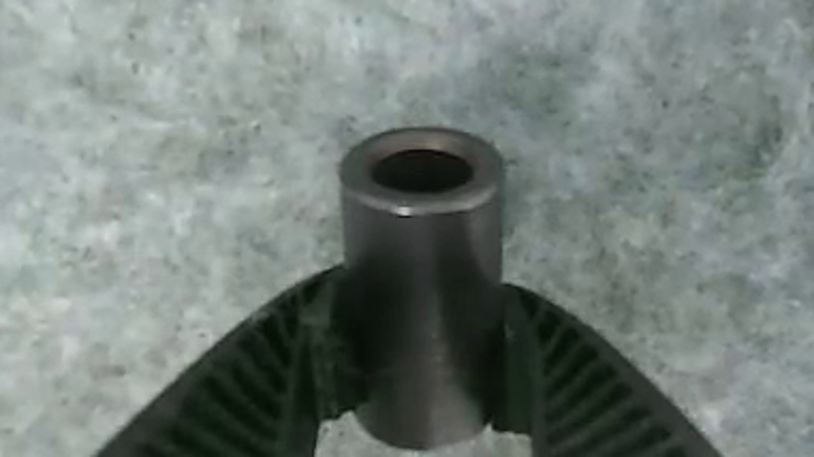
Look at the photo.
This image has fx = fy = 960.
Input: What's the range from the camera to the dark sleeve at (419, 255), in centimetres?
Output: 10.6 cm
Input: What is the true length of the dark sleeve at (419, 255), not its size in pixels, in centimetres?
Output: 4.0 cm
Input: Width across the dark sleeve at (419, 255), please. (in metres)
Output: 0.018 m
